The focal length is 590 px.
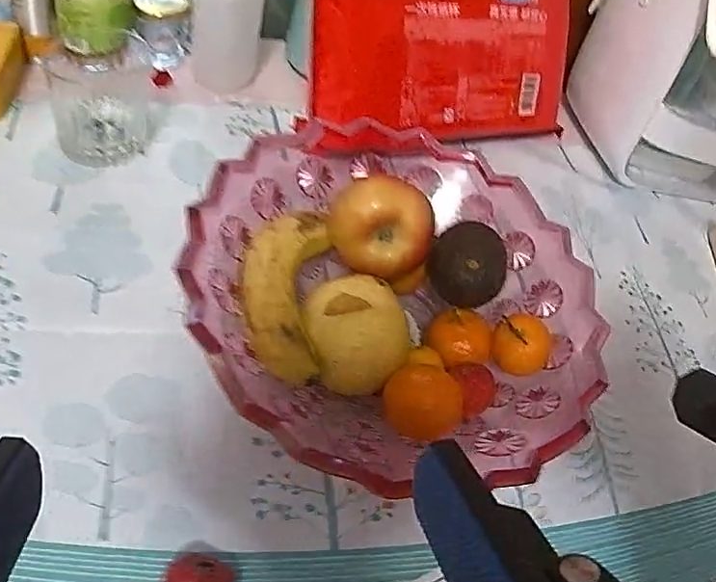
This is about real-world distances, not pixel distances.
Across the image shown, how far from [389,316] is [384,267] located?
3.4 centimetres

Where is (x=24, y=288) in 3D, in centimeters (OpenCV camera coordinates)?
(-22.1, -0.2, 35.2)

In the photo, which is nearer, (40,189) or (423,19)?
(40,189)

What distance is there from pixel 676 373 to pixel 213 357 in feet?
1.317

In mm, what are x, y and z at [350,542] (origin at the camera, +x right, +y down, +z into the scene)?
(1, 142, 317)

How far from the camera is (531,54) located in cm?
51.7

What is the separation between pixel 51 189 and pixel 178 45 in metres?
0.202

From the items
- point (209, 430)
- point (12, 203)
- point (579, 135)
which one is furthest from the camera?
point (579, 135)

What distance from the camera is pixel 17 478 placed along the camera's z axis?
0.092 metres

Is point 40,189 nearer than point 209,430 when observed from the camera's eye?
No

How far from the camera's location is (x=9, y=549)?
0.085 metres

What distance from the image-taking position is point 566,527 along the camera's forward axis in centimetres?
35.9

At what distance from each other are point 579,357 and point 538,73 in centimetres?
30.1

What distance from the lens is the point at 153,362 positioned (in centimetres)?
34.9

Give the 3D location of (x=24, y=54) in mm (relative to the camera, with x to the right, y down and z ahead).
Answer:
(-312, -236, 476)

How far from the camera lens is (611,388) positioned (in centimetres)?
43.7

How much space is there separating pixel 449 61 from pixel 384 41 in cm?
6.7

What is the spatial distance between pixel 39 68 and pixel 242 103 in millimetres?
210

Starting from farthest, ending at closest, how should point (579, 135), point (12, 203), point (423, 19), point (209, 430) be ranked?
point (579, 135) → point (423, 19) → point (12, 203) → point (209, 430)

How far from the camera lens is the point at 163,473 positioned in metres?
0.310

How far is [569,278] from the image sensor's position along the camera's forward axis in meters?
0.404

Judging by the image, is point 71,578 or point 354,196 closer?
point 71,578

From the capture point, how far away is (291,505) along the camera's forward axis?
32.1cm
